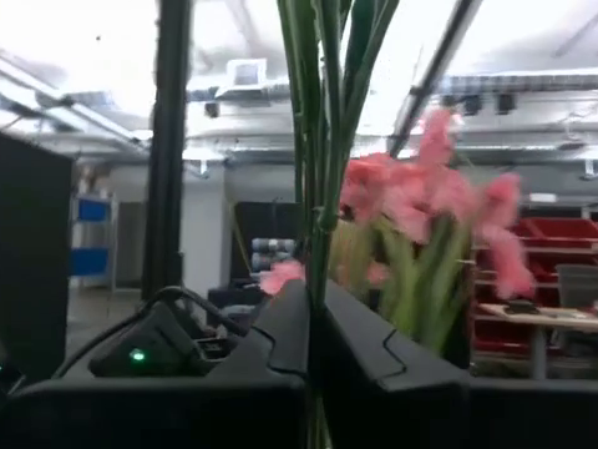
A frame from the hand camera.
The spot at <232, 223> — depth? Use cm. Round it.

483cm.

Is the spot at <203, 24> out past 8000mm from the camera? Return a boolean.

False

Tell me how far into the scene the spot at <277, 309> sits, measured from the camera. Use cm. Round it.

8cm.

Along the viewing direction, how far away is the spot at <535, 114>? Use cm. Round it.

437cm.

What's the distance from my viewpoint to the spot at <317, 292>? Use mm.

95mm.

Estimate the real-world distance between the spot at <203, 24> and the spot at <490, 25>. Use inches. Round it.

94in.

